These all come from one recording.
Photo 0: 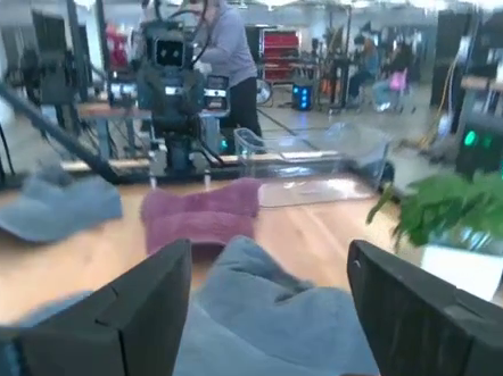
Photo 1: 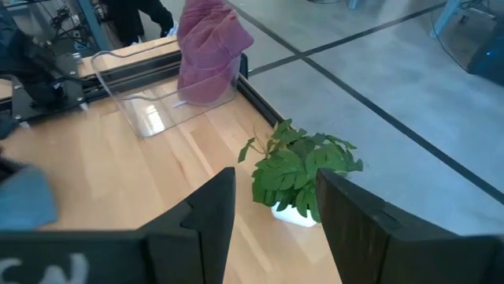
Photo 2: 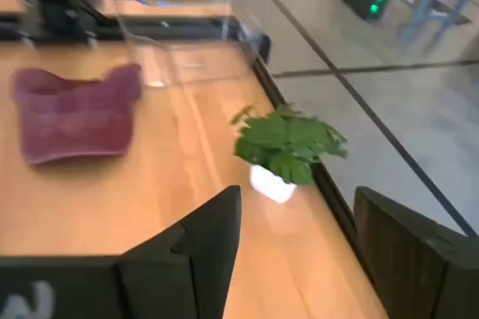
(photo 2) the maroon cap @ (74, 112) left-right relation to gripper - left
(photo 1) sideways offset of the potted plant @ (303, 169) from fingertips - right 49 mm
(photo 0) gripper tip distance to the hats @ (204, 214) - 386 mm
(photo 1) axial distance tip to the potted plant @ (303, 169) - 169 mm
